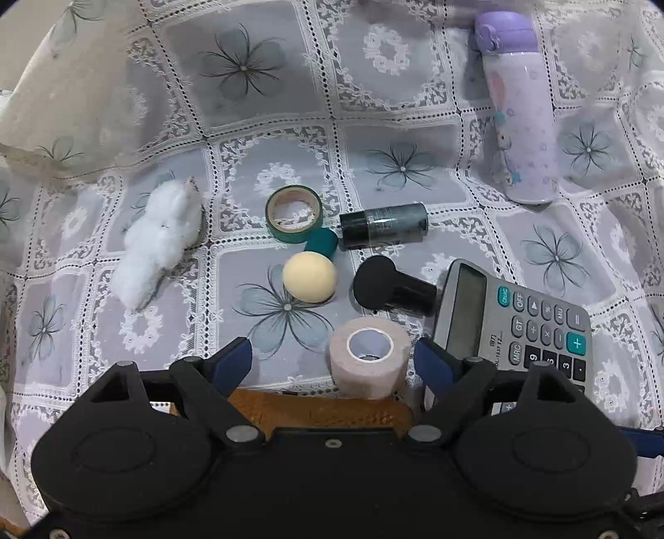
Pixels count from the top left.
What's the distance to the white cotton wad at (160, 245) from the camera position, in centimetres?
20.8 cm.
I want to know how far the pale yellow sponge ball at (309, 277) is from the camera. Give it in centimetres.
19.8 cm.
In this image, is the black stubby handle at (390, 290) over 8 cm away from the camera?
Yes.
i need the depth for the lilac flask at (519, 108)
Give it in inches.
8.3 in.
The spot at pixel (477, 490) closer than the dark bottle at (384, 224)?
Yes.
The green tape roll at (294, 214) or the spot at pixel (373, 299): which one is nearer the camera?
The spot at pixel (373, 299).
